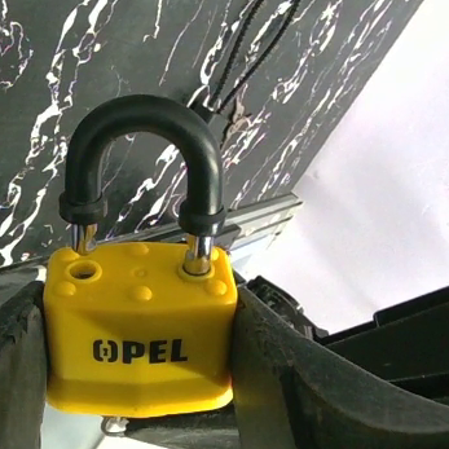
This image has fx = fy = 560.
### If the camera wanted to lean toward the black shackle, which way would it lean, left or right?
left

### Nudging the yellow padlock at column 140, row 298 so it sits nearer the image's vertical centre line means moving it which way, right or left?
right

